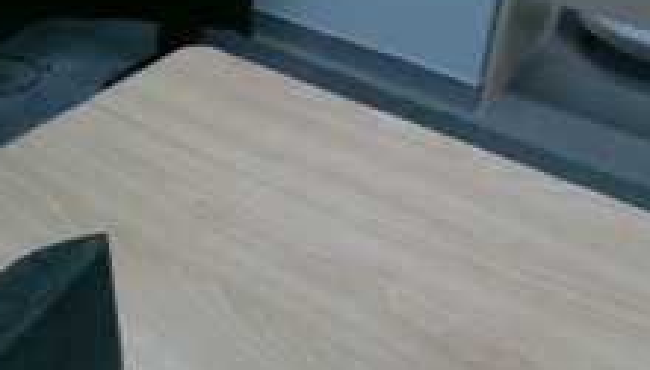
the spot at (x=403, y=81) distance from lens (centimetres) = 177.5
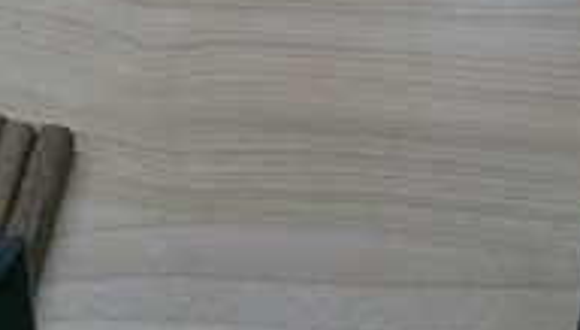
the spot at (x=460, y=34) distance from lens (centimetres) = 16.9
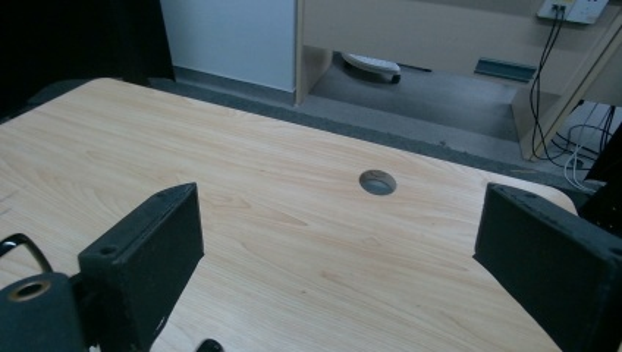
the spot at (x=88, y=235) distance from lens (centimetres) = 33.6
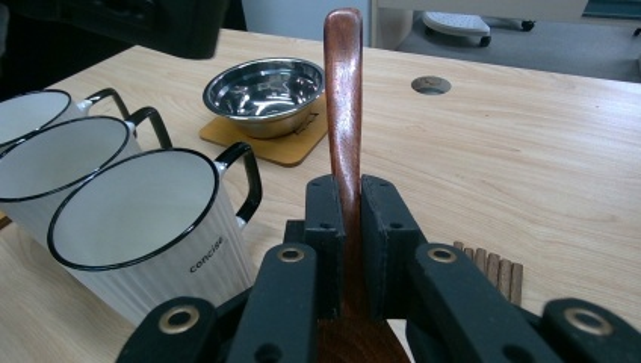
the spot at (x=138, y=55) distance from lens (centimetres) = 58.7
